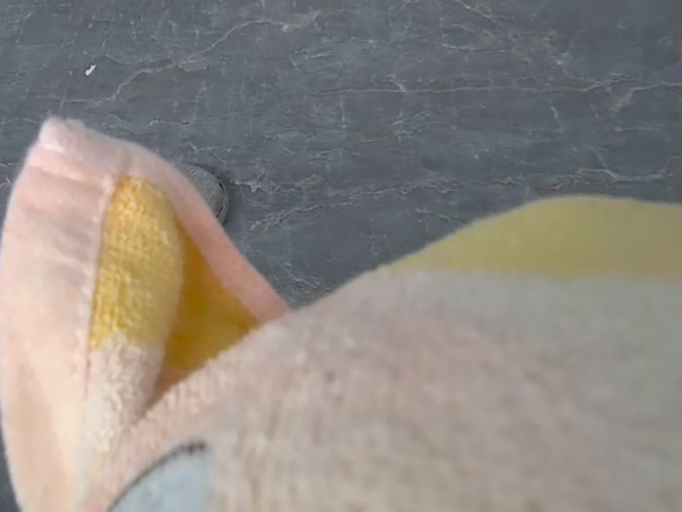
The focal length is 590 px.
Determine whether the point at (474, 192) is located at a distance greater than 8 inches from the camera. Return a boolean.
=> True
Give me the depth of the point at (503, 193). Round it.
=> 18 inches.
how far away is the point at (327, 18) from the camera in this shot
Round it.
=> 21 inches.
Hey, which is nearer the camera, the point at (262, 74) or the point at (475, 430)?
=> The point at (475, 430).
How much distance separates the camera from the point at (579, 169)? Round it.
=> 18 inches.
